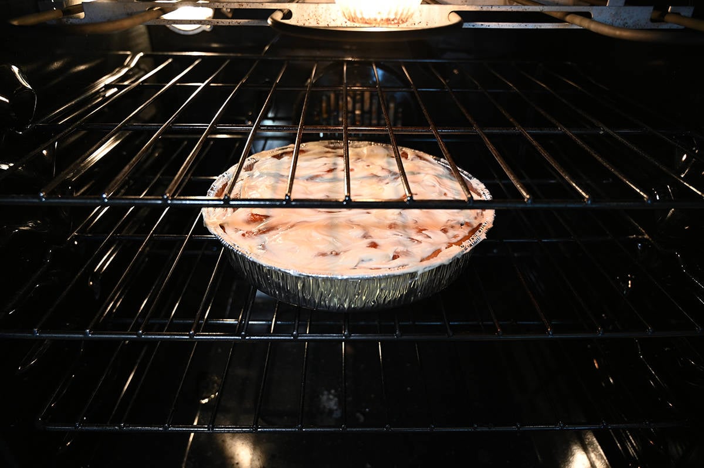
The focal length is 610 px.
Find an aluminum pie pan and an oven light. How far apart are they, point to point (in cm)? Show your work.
Aluminum pie pan: at (348, 285), depth ≈ 45.2 cm
Oven light: at (190, 15), depth ≈ 60.2 cm
Gap across the image ≈ 30.0 cm
Depth gap = 60.2 - 45.2 = 15.0 cm
Total distance = √(gap across the image² + depth gap²) = √(30.0² + 15.0²) = 33.5 cm
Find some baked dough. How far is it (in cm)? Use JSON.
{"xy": [347, 226], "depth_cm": 49.7}
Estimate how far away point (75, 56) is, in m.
0.531
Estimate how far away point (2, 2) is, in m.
0.451
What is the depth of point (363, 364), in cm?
64.3
